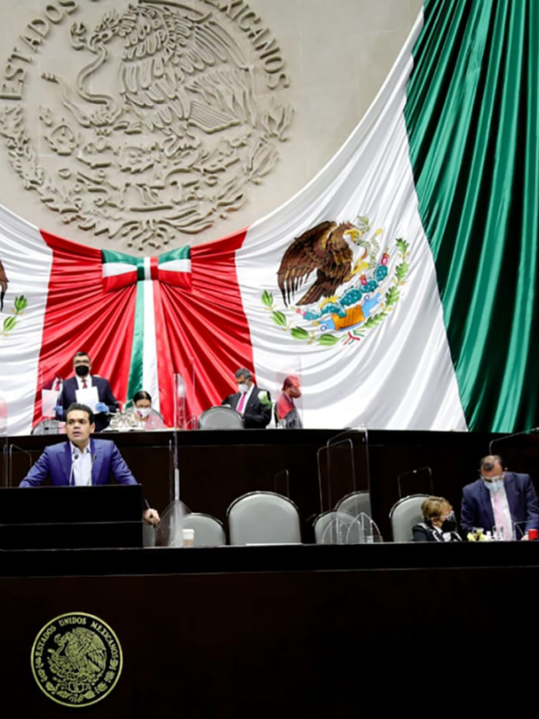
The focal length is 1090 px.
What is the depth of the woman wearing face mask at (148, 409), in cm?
889.1
